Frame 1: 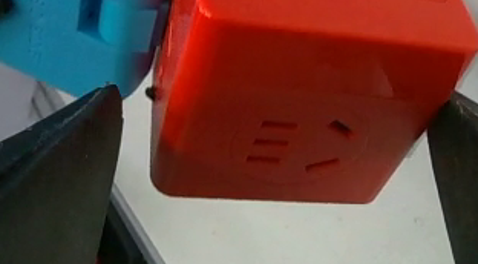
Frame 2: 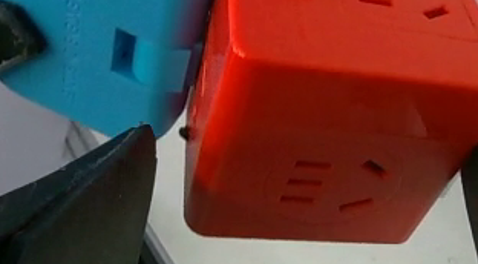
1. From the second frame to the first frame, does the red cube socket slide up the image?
yes
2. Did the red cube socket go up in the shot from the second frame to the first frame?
yes
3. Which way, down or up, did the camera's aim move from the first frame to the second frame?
up
